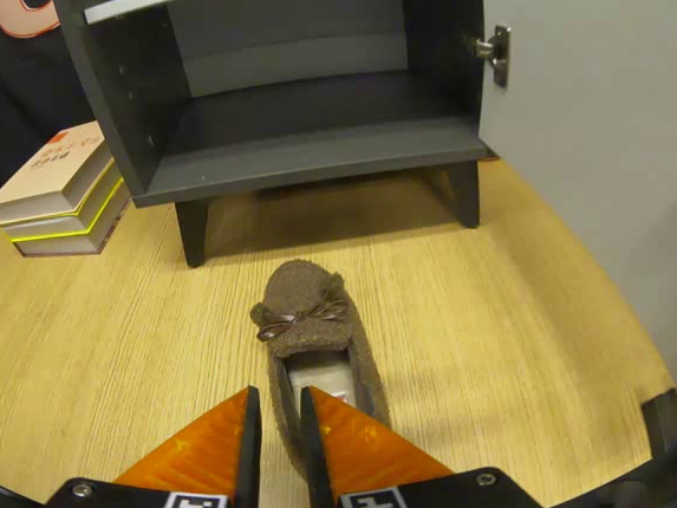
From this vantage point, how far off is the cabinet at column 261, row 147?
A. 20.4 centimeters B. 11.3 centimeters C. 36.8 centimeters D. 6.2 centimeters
C. 36.8 centimeters
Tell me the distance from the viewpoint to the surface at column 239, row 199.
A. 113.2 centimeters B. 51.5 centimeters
B. 51.5 centimeters
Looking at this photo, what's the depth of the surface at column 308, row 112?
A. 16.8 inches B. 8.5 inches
A. 16.8 inches
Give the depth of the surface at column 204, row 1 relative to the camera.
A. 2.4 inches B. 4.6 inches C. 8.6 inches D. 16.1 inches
D. 16.1 inches
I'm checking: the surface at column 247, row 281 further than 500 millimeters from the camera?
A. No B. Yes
A. No
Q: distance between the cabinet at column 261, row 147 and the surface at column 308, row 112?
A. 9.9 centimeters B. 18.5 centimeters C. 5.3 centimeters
A. 9.9 centimeters
